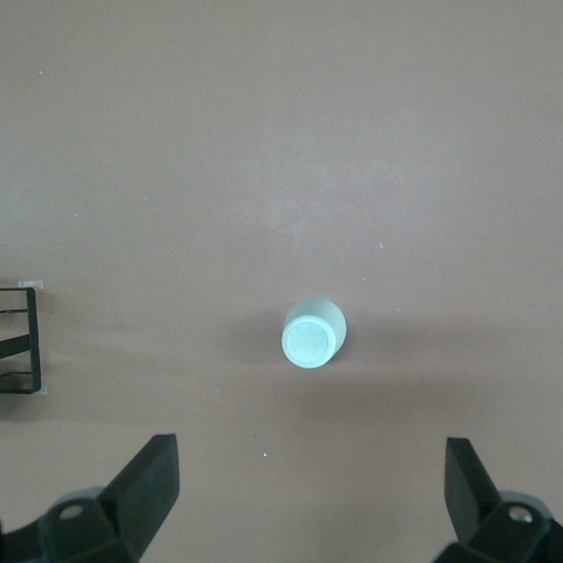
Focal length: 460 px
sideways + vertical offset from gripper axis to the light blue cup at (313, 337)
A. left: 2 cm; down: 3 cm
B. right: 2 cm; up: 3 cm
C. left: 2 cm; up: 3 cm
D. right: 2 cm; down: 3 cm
A. left: 2 cm; down: 3 cm

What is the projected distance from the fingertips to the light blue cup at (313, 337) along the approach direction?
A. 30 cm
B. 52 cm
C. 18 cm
A. 30 cm

